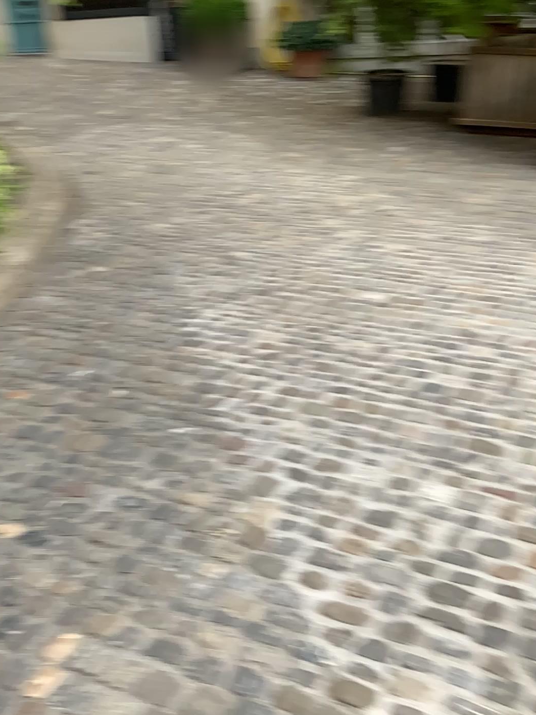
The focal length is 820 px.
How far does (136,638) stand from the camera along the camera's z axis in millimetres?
2027

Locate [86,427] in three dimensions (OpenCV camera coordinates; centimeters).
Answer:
(-67, 26, 301)

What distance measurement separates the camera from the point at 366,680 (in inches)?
74.7

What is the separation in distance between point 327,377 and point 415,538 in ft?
3.37

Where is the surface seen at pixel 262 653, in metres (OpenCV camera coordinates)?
(-0.01, 0.71, 1.97)

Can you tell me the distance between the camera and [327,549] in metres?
2.32

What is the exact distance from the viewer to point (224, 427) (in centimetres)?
295

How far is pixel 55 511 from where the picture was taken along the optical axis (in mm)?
2541

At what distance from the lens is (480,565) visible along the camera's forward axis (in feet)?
7.39

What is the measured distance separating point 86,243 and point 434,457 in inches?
114

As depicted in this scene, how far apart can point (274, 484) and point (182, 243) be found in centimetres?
253

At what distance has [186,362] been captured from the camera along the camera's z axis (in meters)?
3.45

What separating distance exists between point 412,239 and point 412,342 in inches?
56.9

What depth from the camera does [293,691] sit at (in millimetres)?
1869

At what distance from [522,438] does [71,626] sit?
1619 mm

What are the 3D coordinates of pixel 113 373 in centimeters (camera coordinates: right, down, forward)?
(-65, 7, 340)

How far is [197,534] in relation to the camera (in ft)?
7.86
